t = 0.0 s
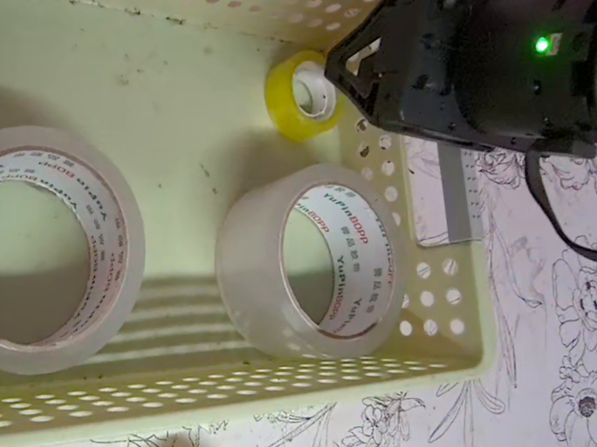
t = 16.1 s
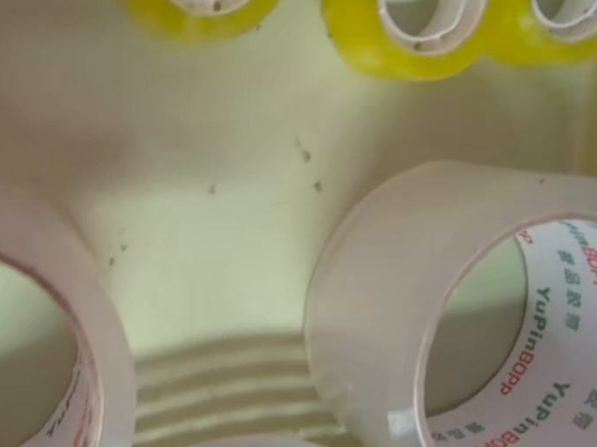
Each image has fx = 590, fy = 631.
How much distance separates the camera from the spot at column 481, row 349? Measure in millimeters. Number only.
233

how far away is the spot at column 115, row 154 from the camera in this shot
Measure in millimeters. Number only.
164

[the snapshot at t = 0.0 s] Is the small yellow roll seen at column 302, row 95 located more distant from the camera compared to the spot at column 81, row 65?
Yep

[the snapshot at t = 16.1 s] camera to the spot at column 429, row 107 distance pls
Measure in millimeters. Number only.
208

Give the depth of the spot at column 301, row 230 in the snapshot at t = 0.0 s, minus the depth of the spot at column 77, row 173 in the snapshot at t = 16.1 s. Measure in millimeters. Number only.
209

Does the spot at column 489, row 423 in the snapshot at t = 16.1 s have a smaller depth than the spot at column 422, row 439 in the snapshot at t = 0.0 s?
Yep

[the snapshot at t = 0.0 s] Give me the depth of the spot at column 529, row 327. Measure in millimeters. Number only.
507

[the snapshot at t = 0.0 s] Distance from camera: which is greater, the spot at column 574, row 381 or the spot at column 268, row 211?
spot at column 574, row 381

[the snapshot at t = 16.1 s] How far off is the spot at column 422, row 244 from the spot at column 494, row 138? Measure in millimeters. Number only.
69

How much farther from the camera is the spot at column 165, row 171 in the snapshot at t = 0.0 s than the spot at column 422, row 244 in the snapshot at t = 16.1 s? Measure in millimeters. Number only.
149

